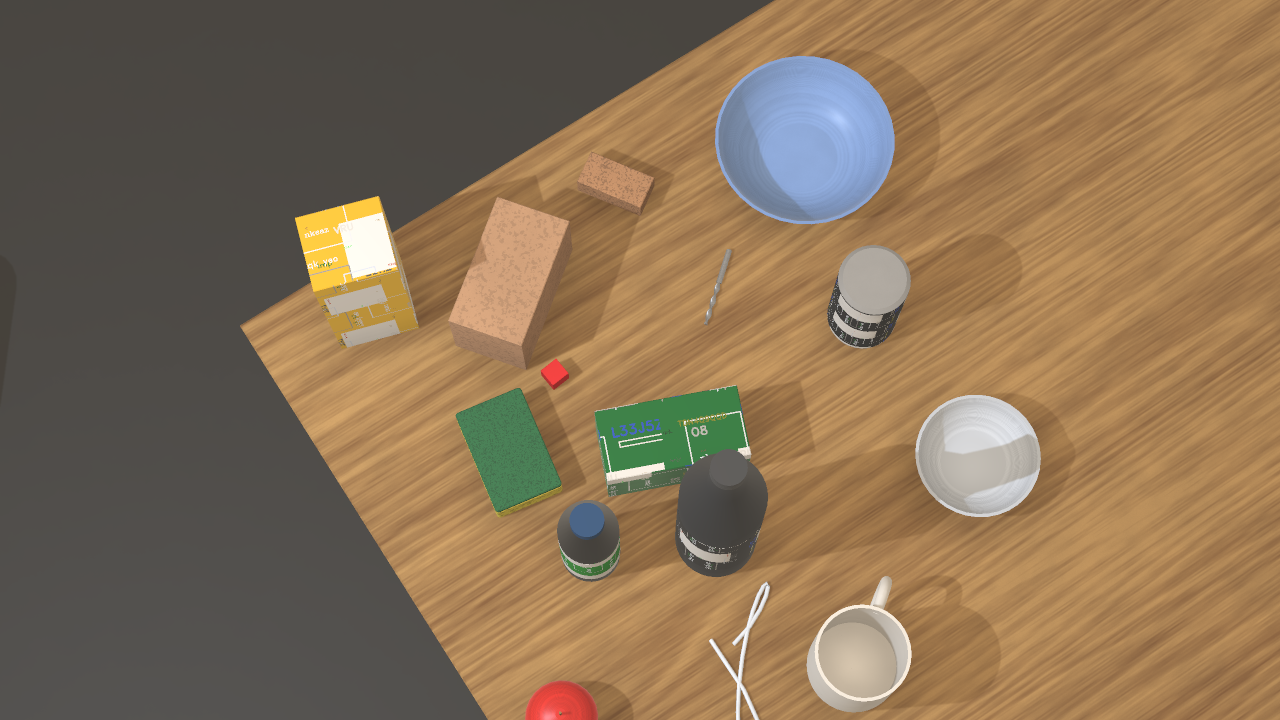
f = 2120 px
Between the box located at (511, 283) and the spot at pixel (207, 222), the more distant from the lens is the spot at pixel (207, 222).
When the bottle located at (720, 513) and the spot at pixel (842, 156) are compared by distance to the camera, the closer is the bottle located at (720, 513).
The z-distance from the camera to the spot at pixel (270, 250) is 9.9 ft.
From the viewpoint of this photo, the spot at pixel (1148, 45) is 6.9 ft away.
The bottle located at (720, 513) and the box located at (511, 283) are 1.1 ft apart.
